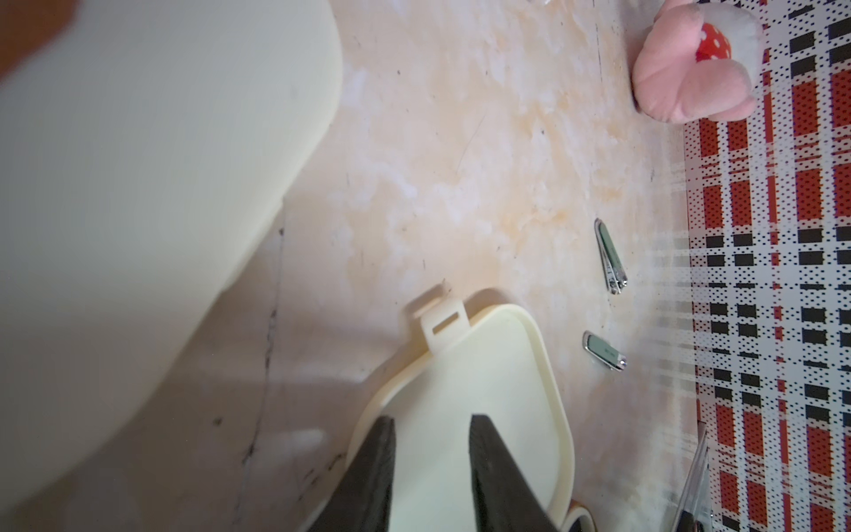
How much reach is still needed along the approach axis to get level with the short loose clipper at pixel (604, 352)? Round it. 10 cm.
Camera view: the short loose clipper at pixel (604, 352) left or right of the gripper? Right.
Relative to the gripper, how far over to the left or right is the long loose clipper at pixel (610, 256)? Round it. 14 cm right.
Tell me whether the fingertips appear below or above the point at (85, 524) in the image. Above.
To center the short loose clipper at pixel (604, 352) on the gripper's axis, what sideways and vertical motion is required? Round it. 12 cm right, then 6 cm down.
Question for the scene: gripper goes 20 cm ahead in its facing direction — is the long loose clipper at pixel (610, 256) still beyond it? No.
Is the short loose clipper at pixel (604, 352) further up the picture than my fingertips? Yes.
